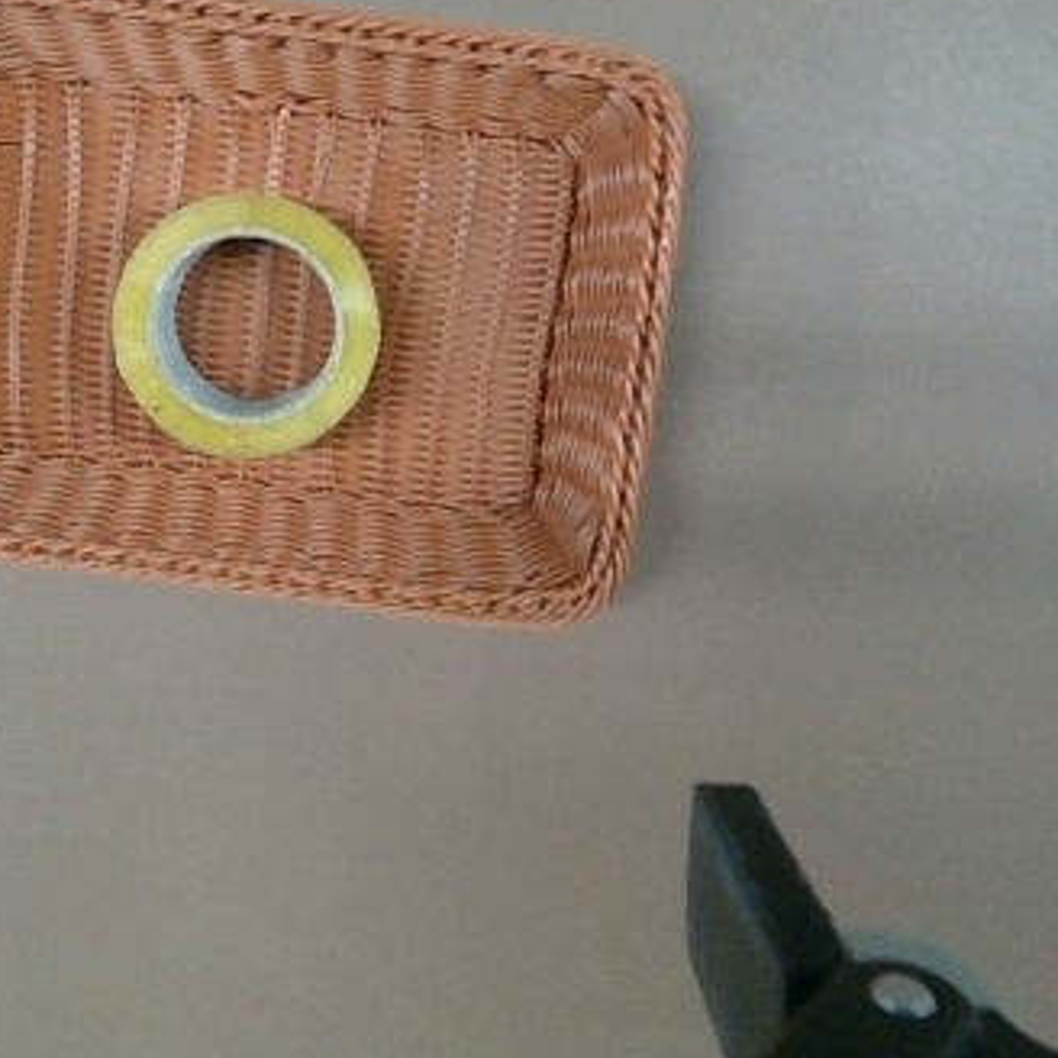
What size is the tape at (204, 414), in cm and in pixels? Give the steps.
Real span ≈ 11.2 cm
Edge pixels: (114, 325), (379, 325)
Span in the image = 379 − 114 = 265 px
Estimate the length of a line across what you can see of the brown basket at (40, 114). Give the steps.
Real span ≈ 24.5 cm
Edge pixels: (205, 582), (282, 4)
Span in the image = √((282 − 205)² + (582 − 4)²) = 583 px
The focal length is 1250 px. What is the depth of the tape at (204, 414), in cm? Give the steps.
Distance = focal length × real span ÷ span in the image = 1250 × 11.2 ÷ 265 = 52.8 cm
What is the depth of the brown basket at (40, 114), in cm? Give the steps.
Distance = focal length × real span ÷ span in the image = 1250 × 24.5 ÷ 583 = 52.5 cm
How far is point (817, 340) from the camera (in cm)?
58.7
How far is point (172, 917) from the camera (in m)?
0.618
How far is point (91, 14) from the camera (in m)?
0.512
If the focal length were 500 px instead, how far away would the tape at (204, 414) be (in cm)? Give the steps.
Distance = focal length × real span ÷ span in the image = 500 × 11.2 ÷ 265 = 21.1 cm
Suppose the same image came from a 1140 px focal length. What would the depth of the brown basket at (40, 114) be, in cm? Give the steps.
Distance = focal length × real span ÷ span in the image = 1140 × 24.5 ÷ 583 = 47.9 cm
